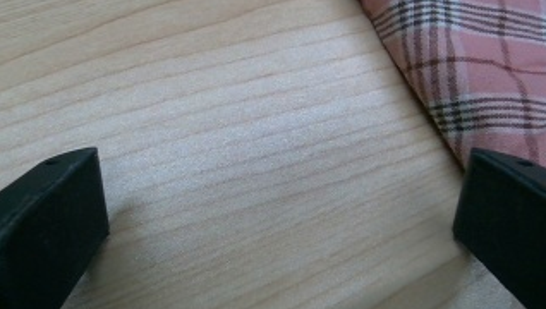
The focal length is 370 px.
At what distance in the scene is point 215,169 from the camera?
0.340ft

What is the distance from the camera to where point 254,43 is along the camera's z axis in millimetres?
123

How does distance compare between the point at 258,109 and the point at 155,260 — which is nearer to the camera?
the point at 155,260

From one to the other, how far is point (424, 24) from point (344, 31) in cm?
2.7

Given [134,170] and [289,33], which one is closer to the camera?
[134,170]

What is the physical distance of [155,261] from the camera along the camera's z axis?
0.09m

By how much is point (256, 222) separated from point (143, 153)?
0.124ft

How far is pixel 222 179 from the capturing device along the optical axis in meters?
0.10

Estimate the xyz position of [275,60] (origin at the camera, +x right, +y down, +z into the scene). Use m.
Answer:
(0.001, -0.030, 0.121)

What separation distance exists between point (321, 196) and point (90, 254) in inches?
2.32

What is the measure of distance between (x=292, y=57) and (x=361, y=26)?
0.03m

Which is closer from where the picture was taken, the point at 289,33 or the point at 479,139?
the point at 479,139

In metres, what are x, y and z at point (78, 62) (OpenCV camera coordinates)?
(-0.063, -0.030, 0.117)

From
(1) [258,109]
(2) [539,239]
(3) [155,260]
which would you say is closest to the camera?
(2) [539,239]

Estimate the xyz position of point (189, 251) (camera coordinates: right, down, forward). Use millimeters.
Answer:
(-21, 25, 93)

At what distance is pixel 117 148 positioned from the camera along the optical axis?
0.343 feet

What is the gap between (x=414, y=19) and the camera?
0.11 metres

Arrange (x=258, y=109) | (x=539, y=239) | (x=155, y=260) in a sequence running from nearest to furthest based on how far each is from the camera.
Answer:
(x=539, y=239), (x=155, y=260), (x=258, y=109)

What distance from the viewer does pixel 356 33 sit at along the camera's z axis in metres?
0.13

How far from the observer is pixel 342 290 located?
0.09 metres

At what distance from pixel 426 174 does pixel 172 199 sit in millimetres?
71

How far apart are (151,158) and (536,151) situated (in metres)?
0.10

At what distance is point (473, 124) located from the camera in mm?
101
